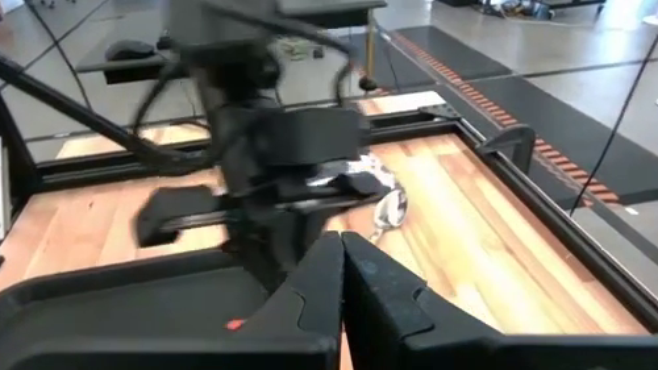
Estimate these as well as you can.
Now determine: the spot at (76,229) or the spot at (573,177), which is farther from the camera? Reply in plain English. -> Of the spot at (76,229) and the spot at (573,177), the camera is farther from the spot at (573,177).
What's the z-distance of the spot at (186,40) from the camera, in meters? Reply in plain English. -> From where the picture was taken, the spot at (186,40) is about 0.23 metres away.
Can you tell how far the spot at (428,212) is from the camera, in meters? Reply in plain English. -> The distance between the camera and the spot at (428,212) comes out to 0.60 metres.
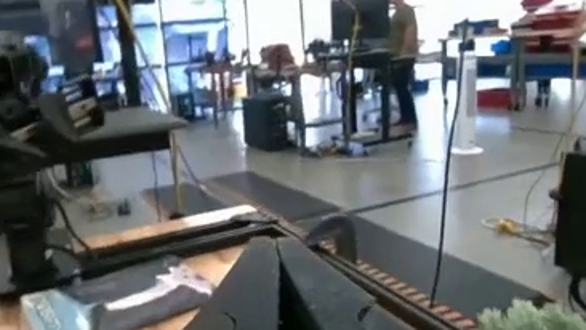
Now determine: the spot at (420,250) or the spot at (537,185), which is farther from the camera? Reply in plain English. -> Of the spot at (420,250) and the spot at (537,185), the camera is farther from the spot at (537,185).
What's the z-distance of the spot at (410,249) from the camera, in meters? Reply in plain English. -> From where the picture was taken, the spot at (410,249) is about 2.92 metres away.
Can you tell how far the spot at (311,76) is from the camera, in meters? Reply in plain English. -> The distance between the camera and the spot at (311,76) comes out to 5.39 metres.
